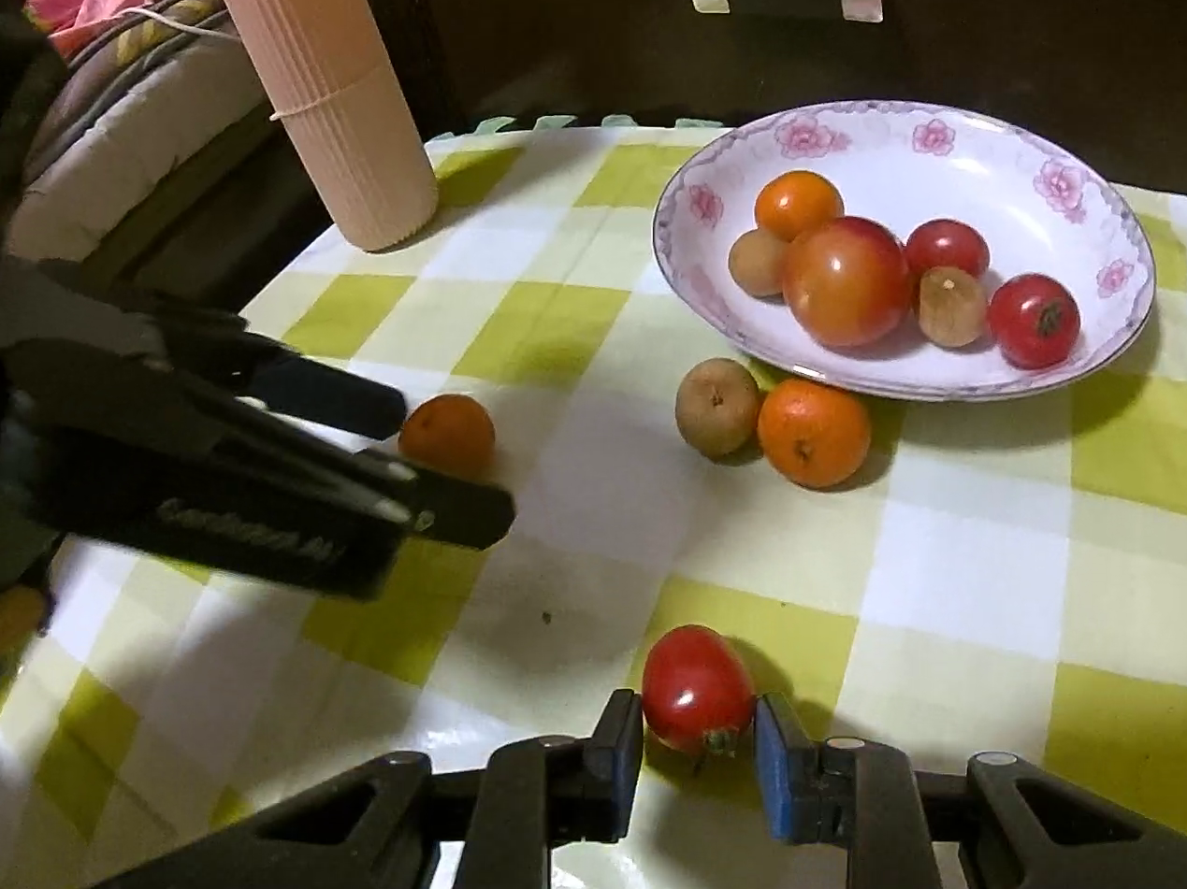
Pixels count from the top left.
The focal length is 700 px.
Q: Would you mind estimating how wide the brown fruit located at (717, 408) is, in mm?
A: 25 millimeters.
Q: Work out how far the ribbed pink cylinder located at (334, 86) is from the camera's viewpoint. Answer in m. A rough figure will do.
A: 0.23 meters.
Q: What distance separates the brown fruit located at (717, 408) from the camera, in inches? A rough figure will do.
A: 8 inches.
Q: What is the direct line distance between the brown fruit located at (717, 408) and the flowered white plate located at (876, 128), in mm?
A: 180 millimeters.
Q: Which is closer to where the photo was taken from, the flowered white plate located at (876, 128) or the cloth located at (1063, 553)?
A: The cloth.
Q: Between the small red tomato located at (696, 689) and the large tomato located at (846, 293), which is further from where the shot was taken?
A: The large tomato.
